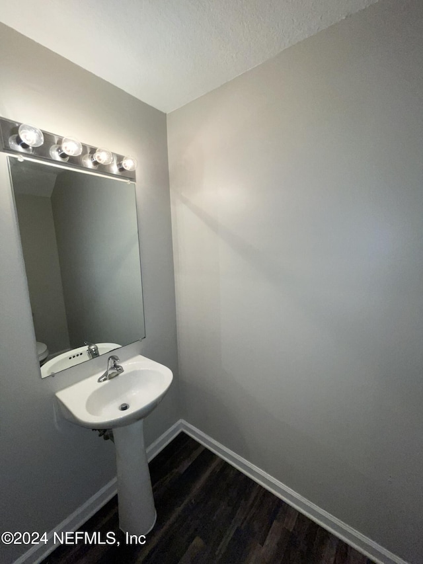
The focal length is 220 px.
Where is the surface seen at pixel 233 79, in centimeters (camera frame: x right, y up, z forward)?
(12, 113, 122)

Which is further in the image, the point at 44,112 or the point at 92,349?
the point at 92,349

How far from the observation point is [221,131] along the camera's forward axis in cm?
130

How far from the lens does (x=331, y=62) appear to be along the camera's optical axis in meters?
0.94

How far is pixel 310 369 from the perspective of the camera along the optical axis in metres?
1.18

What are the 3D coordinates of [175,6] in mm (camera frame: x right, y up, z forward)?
(-139, 1065, 848)

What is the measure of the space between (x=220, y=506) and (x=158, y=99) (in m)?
2.56

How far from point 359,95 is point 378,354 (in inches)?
43.4

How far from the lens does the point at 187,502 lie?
137 cm

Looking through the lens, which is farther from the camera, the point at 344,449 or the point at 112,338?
the point at 112,338

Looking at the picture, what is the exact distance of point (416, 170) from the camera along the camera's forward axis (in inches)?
32.6

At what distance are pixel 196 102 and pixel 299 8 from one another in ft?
2.24

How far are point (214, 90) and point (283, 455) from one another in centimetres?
224

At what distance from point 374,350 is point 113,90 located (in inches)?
76.1

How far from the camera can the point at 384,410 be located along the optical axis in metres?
1.00

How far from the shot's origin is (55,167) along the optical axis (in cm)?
109

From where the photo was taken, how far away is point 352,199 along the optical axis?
963 mm

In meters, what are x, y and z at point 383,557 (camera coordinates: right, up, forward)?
(0.84, -1.34, 1.07)

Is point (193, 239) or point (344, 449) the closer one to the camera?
point (344, 449)

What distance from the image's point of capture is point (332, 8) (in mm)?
855

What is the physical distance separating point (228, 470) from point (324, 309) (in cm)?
137
